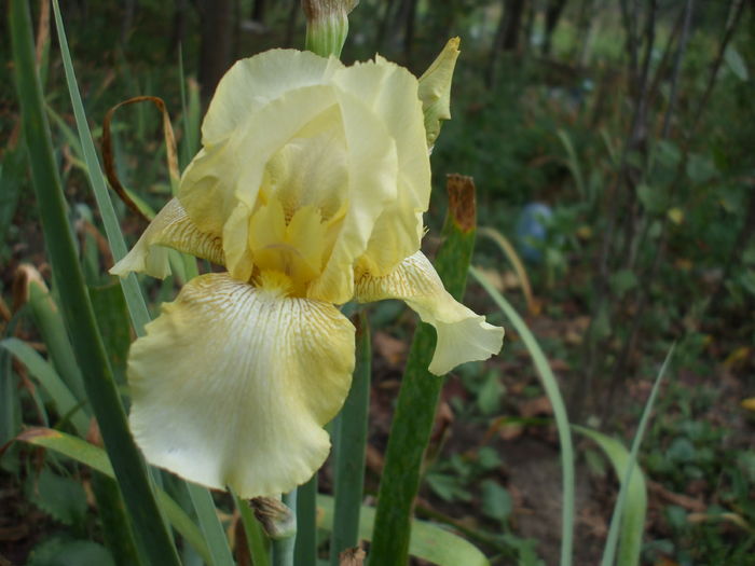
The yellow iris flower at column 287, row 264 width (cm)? About 11.1 cm across.
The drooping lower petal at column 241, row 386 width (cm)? About 6.6 cm across.
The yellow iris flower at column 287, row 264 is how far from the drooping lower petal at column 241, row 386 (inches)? My estimate is 2.1 in.
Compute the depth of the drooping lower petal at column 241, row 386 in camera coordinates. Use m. Close to 0.302 m.
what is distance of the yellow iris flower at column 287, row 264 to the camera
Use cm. 34.3 cm from the camera.
